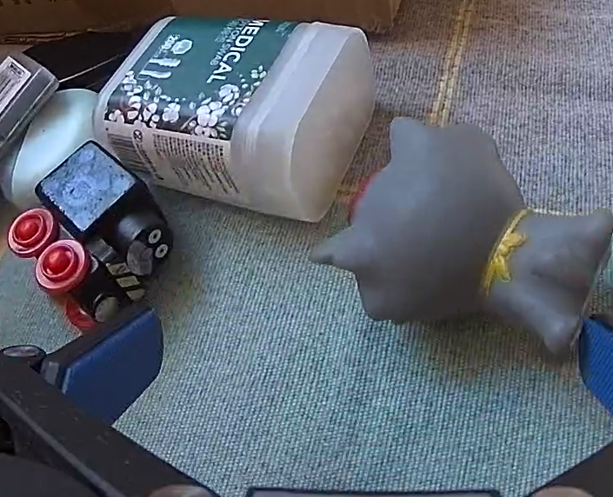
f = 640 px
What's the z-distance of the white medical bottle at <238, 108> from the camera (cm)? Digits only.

19.3

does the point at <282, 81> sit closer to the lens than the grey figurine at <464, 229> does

No

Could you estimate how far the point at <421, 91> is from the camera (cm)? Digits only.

23.9

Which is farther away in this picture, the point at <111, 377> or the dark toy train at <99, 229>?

dark toy train at <99, 229>

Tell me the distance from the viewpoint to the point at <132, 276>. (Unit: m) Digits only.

0.205

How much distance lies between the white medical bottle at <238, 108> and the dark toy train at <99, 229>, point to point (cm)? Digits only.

6.0

